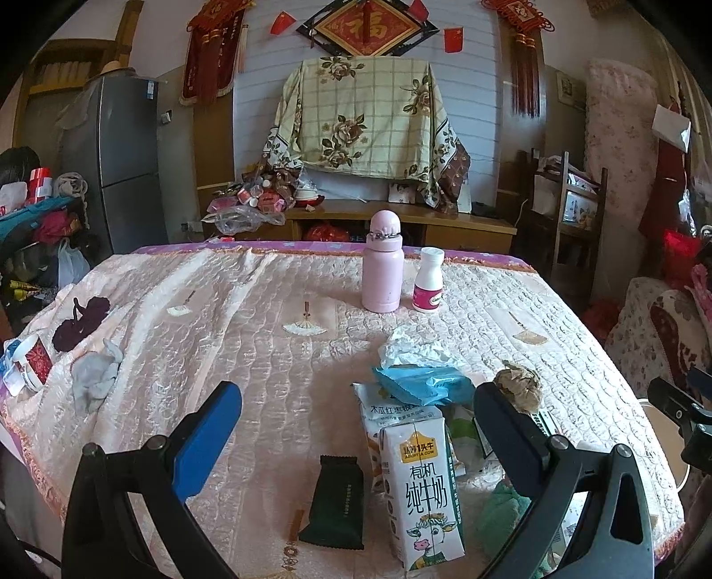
Could you check which is nearer to the camera, the white pill bottle near column 428, row 280 or the milk carton near column 422, row 490?
The milk carton

What is the distance between the white pill bottle near column 428, row 280 and the pink quilted table near column 249, row 338, measured point to point? A rough figure will do.
About 12 inches

Need depth of the pink bottle near column 381, row 263 from the camera. A rough figure will do.
About 17 inches

